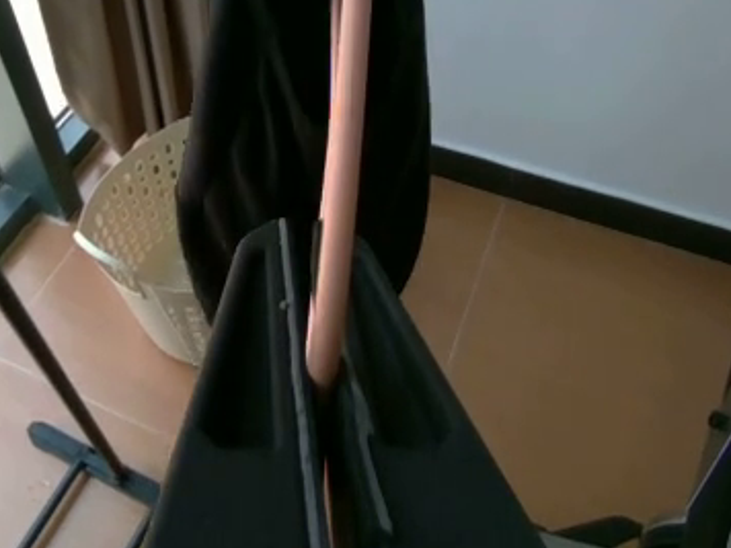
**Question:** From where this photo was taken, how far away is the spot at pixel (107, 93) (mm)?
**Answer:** 1409 millimeters

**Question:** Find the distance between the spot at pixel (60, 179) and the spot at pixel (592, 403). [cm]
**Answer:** 118.2 centimeters

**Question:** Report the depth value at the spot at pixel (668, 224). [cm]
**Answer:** 152.7 centimeters

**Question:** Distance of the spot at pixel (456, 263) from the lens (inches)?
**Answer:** 59.5 inches

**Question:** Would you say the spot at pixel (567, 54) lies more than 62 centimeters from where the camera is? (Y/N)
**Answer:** Y

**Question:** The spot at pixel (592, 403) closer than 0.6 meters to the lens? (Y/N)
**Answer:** N

